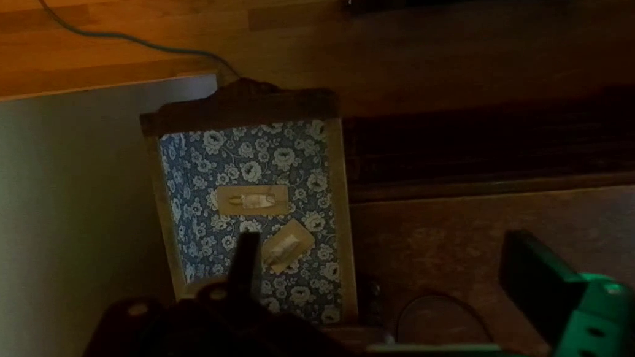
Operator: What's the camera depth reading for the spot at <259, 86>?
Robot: Approximately 41.0 cm
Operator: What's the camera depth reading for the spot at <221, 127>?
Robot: Approximately 39.2 cm
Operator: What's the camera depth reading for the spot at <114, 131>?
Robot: Approximately 69.6 cm
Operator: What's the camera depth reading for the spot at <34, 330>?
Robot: Approximately 49.8 cm
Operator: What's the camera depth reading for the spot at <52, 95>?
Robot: Approximately 56.7 cm
